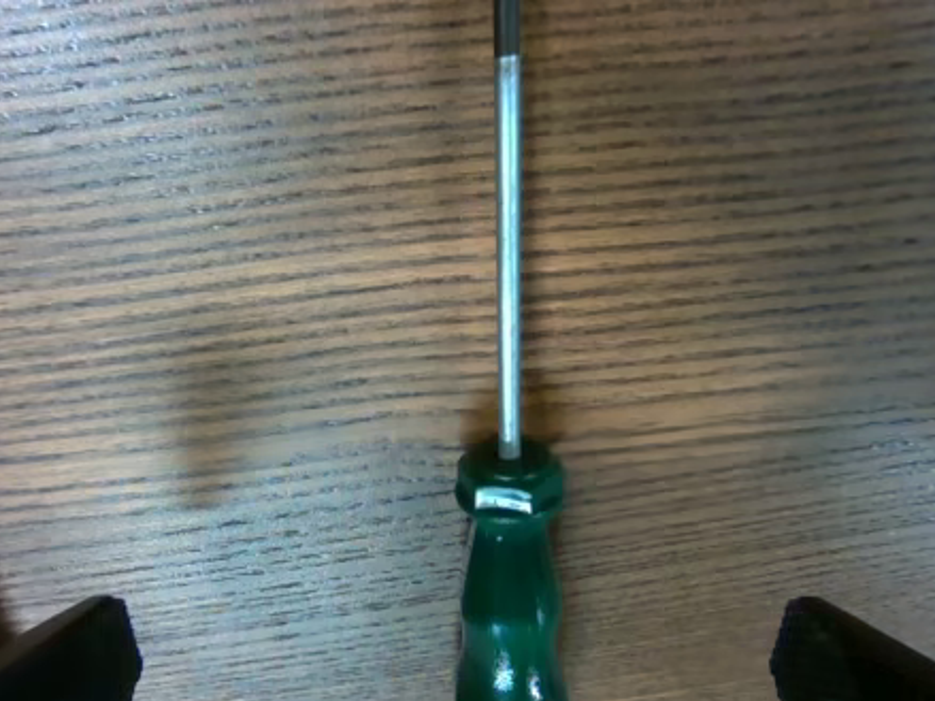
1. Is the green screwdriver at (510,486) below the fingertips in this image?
no
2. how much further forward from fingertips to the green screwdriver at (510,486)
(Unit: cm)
0.8 cm
